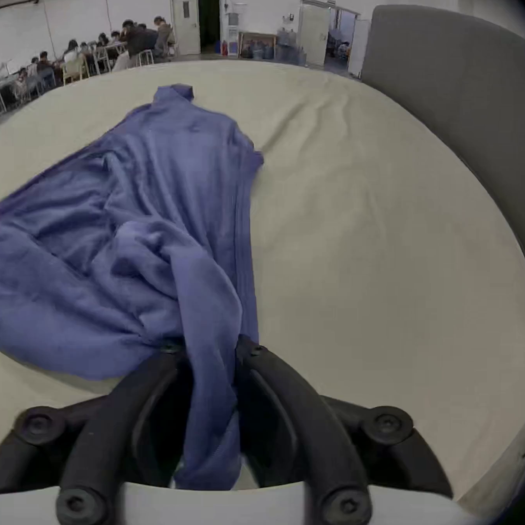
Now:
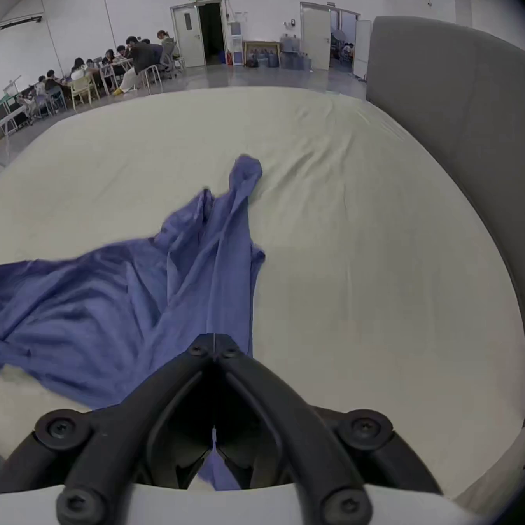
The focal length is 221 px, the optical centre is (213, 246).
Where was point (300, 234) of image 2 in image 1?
[310, 149]
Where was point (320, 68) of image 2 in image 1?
[315, 63]
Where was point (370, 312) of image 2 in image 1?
[397, 220]
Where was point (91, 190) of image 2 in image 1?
[82, 124]
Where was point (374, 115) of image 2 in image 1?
[369, 91]
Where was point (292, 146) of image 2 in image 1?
[292, 96]
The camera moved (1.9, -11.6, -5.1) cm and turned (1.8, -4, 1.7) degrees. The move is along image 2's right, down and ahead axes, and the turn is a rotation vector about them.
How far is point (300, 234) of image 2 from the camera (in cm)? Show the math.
Same point in image 1: (310, 149)
Lens distortion: too large to triangulate
Depth ≈ 32.3 cm
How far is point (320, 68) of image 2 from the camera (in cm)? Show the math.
Same point in image 1: (315, 63)
Lens distortion: too large to triangulate
Depth ≈ 460.5 cm
